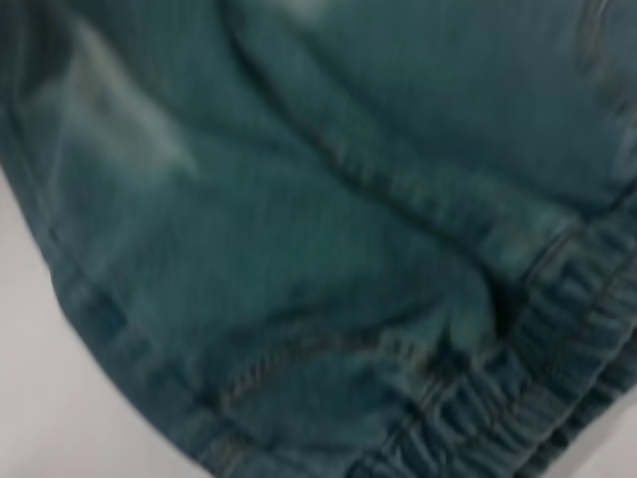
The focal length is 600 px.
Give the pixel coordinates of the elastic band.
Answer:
[518, 398]

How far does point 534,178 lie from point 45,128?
325 millimetres

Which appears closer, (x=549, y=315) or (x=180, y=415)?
(x=549, y=315)

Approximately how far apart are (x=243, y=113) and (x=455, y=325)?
0.170 meters

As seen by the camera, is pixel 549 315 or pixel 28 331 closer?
pixel 549 315

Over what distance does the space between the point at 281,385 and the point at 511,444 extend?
0.106m

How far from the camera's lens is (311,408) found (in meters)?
0.278

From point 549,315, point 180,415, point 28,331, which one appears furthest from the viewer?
point 28,331

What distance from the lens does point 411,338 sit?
27.2 cm

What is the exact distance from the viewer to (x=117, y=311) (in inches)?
13.17

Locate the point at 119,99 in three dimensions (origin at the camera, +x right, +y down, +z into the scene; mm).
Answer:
(-136, -94, 403)

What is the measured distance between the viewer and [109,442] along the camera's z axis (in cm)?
30.6

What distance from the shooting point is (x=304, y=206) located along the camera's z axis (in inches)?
12.25

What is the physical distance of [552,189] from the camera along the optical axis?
0.899 ft

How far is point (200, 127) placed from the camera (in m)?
0.359

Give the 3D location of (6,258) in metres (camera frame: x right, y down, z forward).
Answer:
(-0.200, 0.011, 0.383)

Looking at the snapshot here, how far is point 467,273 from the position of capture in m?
0.273

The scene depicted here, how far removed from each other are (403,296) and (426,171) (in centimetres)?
6.4
